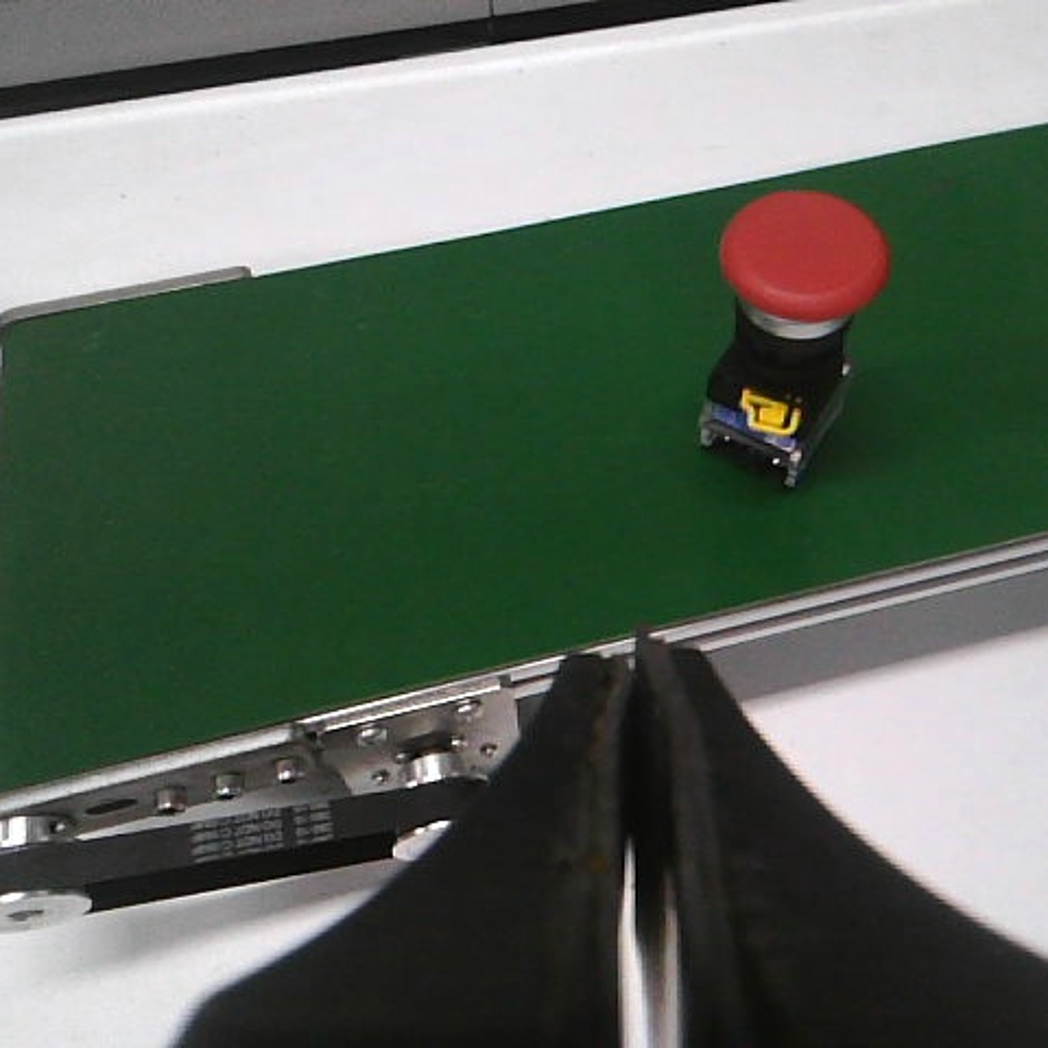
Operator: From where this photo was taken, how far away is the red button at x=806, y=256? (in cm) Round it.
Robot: 23
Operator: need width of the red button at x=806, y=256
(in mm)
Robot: 35
